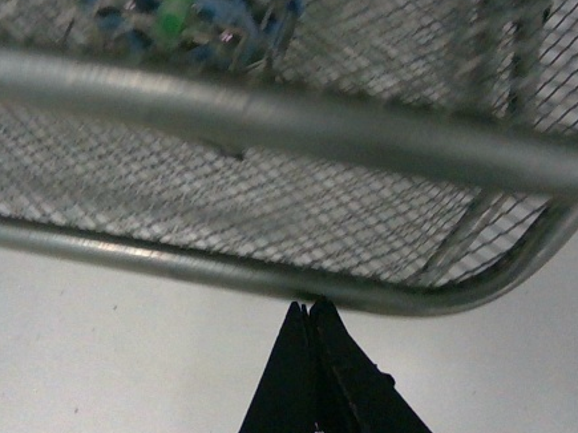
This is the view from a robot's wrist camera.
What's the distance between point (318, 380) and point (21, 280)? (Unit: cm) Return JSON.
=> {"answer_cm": 15.7}
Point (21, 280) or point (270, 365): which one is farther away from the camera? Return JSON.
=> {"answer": "point (21, 280)"}
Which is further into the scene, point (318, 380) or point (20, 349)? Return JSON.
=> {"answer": "point (20, 349)"}
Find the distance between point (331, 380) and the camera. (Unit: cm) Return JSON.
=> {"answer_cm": 8.1}
